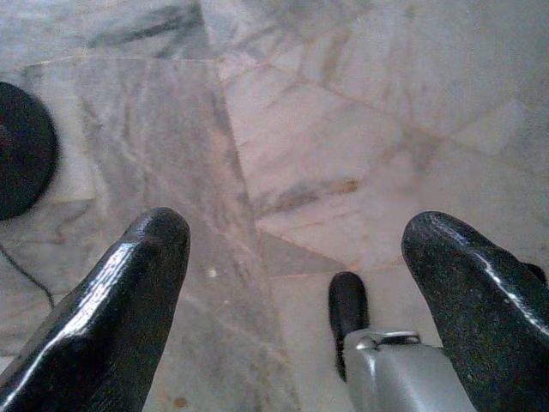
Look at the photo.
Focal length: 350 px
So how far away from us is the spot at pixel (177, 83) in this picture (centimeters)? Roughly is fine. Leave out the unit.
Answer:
73
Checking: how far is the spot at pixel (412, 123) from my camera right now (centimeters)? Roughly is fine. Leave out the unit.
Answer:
67
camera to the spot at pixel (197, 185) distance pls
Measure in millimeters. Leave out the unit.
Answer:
707
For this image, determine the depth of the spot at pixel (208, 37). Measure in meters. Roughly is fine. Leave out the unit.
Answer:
0.73
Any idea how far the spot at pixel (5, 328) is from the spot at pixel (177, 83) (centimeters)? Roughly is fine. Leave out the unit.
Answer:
65
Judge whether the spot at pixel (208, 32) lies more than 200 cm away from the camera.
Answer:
no
